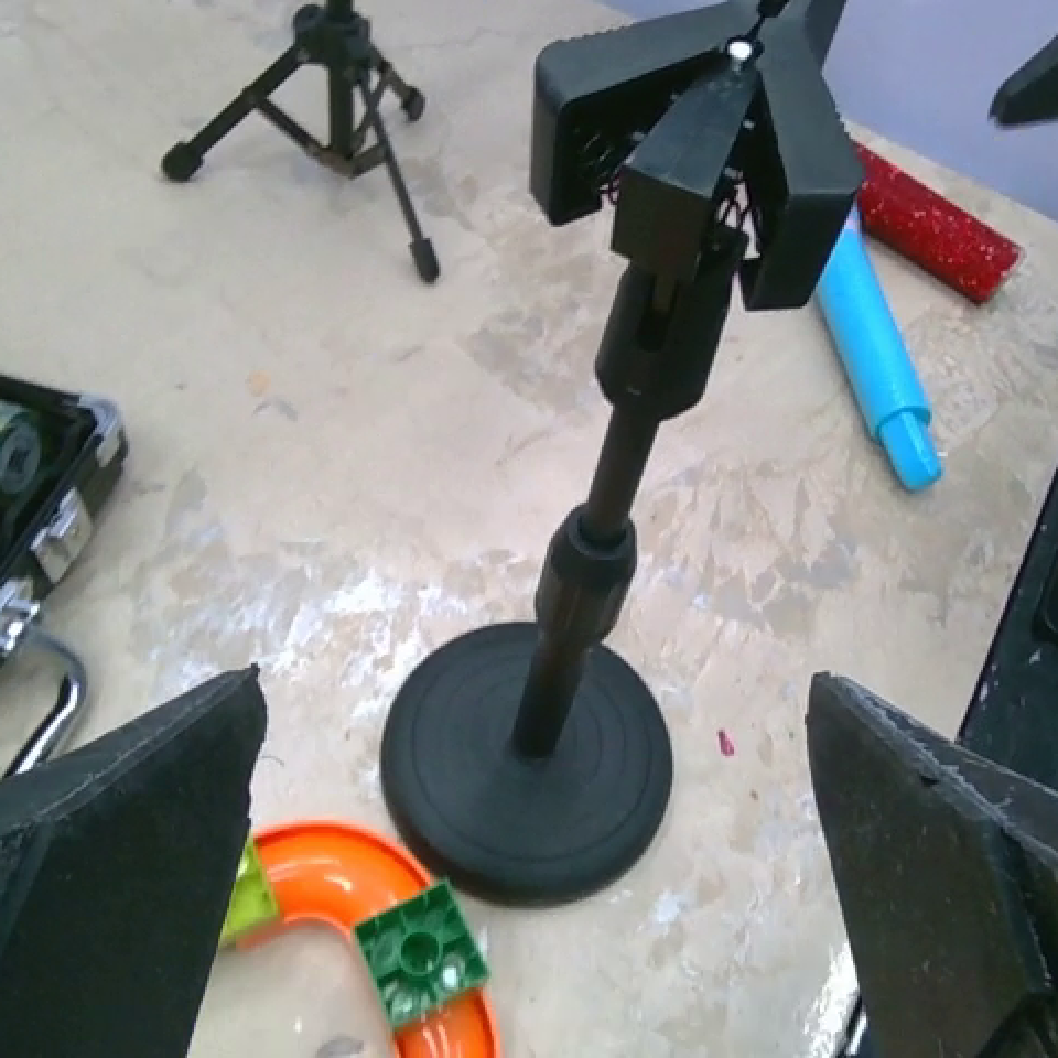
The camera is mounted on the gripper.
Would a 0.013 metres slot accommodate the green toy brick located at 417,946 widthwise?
No.
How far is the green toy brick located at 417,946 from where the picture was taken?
0.291 metres.
